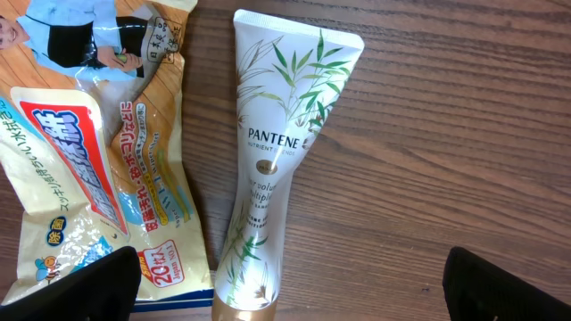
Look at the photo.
If you removed whichever of the packet seen at (90, 126) or the tube is further right in the image, which would remain? the packet
If the arm picks up the tube and sets it down on the packet seen at (90, 126), is its sideways motion in the image rightward? no
